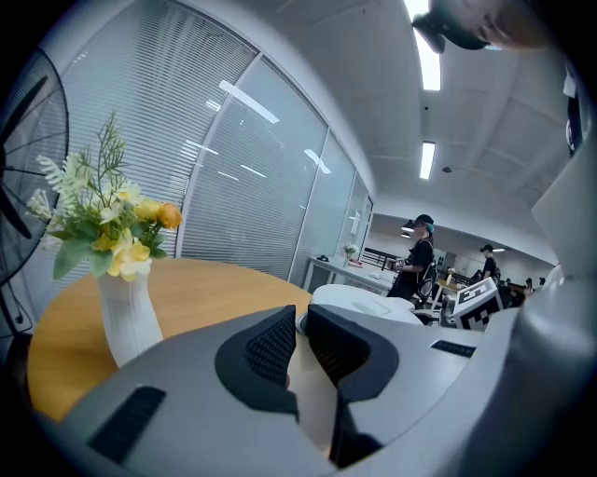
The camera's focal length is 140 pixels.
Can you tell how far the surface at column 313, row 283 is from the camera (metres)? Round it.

1.94 metres

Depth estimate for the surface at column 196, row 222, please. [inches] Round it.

29 inches

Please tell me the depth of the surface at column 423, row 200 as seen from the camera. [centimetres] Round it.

303 centimetres

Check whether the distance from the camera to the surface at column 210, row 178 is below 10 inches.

no

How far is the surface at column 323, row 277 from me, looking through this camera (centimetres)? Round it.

213 centimetres

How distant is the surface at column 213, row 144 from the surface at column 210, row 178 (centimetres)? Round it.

20 centimetres

